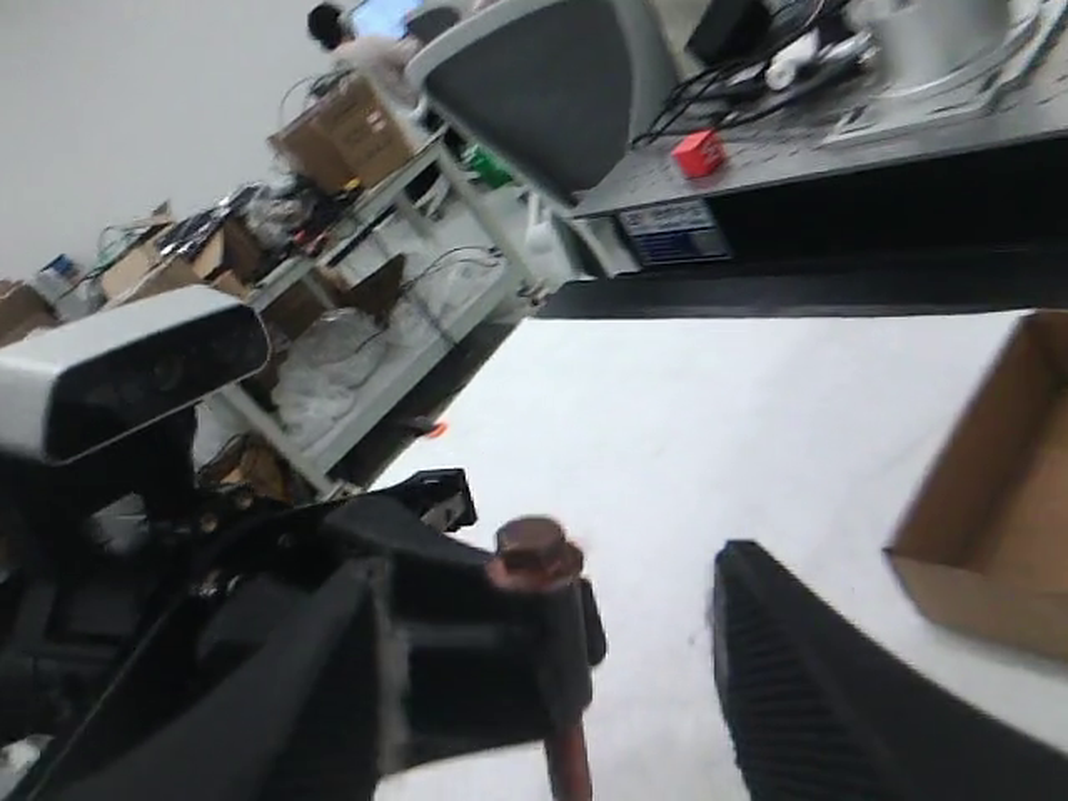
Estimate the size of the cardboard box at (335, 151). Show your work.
Actual span ~ 26.5 cm
Opposite edges: (305, 175), (388, 112)
Span in pixels = sqrt((388 - 305)**2 + (175 - 112)**2) = 104 px
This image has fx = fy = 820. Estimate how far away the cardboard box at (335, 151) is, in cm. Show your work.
Depth = focal length * actual span / span in pixels = 820 * 26.5 / 104 = 208.9 cm
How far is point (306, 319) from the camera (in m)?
2.504
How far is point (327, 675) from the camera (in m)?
0.085
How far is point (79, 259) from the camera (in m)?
3.176
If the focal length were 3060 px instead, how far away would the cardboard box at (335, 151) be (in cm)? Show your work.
Depth = focal length * actual span / span in pixels = 3060 * 26.5 / 104 = 779.7 cm
